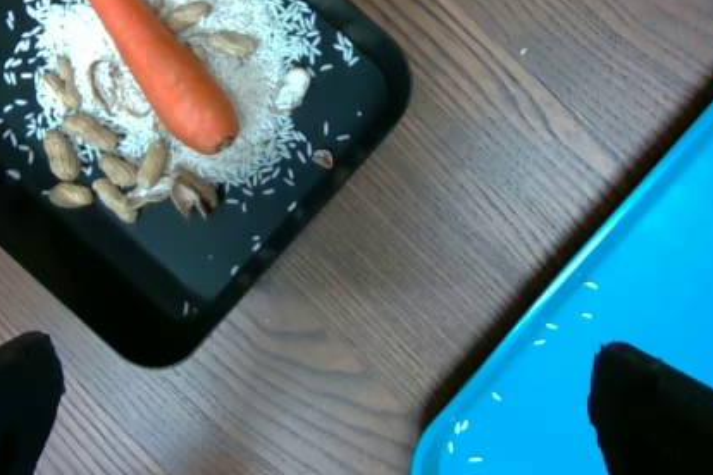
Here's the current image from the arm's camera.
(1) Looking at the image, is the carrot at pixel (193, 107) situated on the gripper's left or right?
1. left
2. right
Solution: 1
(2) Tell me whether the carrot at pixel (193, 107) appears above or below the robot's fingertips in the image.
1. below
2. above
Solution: 2
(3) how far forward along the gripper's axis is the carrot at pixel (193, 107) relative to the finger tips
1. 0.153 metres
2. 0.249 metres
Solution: 1
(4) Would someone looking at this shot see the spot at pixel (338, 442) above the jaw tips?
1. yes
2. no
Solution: 2
